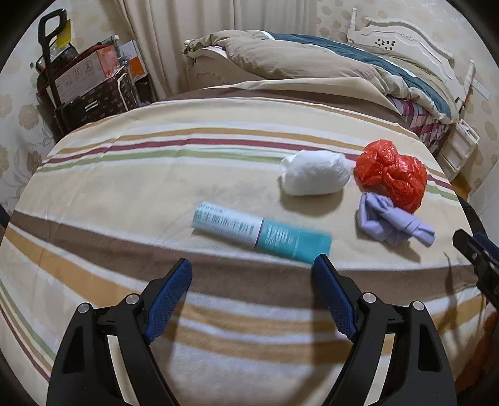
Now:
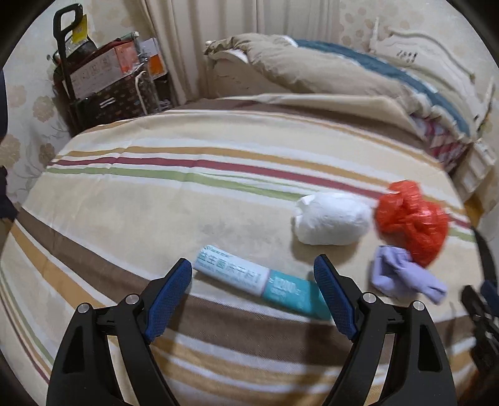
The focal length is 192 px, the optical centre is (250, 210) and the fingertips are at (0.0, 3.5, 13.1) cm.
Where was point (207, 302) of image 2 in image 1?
[205, 256]
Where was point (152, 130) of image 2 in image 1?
[141, 120]
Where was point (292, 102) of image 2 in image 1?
[271, 87]
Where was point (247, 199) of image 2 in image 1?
[236, 165]
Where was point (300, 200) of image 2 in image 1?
[284, 159]
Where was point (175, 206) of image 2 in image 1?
[169, 178]
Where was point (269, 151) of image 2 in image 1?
[253, 127]
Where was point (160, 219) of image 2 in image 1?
[155, 190]
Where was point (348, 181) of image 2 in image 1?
[328, 147]
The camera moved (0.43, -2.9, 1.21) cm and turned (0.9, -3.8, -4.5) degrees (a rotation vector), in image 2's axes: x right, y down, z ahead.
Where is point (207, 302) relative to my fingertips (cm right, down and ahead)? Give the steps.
Same point in image 1: (205, 256)
Lens distortion: too large to triangulate
Depth ≈ 11.1 cm
Right of the camera ≈ -2.8 cm
Down from the camera ≈ 5.9 cm
From the fingertips = (right, down, depth) - fingertips = (-2.8, 5.9, 11.1) - (0.0, 3.5, 13.1) = (-2.8, 2.4, -2.0) cm
Between the fingers? no
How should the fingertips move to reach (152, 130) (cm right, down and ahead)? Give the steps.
Same point in image 1: (141, 120)
Lens distortion: too large to triangulate
Depth ≈ 23.7 cm
Right of the camera ≈ -14.5 cm
Down from the camera ≈ -11.7 cm
From the fingertips = (right, down, depth) - fingertips = (-14.5, -11.7, 23.7) - (0.0, 3.5, 13.1) = (-14.5, -15.2, 10.6) cm
Between the fingers? no
